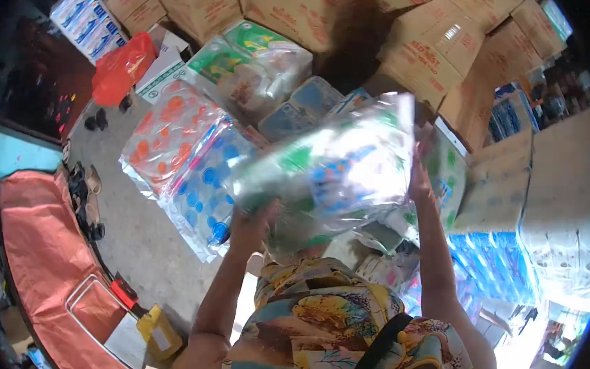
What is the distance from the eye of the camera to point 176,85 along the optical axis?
497 millimetres

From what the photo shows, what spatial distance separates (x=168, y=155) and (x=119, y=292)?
4.510 ft

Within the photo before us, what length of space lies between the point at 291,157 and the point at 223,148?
340 mm

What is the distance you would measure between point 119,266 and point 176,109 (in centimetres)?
146.8

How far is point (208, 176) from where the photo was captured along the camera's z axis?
531 mm

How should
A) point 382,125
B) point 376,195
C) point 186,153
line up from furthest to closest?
1. point 186,153
2. point 376,195
3. point 382,125

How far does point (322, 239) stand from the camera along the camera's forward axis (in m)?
0.367

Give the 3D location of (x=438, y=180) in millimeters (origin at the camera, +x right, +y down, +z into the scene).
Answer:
(401, -14, 498)

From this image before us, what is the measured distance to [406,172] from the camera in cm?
35.0

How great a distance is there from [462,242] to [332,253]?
2.831 ft

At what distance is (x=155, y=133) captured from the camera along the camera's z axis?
19.00 inches

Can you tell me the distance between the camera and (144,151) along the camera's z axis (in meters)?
0.481

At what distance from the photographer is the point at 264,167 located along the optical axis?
0.265m

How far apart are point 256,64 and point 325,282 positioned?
2.813ft

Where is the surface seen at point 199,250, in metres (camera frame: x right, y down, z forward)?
(-0.241, 0.165, 0.481)

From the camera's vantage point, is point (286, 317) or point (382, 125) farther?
point (382, 125)

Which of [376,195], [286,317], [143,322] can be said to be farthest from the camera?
[143,322]

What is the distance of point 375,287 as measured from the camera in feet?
0.870

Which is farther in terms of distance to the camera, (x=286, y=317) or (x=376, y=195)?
(x=376, y=195)

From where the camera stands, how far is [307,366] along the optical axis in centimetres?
14.5

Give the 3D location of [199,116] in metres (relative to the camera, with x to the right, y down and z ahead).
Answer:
(-0.246, -0.178, 0.493)

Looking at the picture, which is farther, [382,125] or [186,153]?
[186,153]

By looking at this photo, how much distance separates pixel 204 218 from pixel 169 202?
0.160m
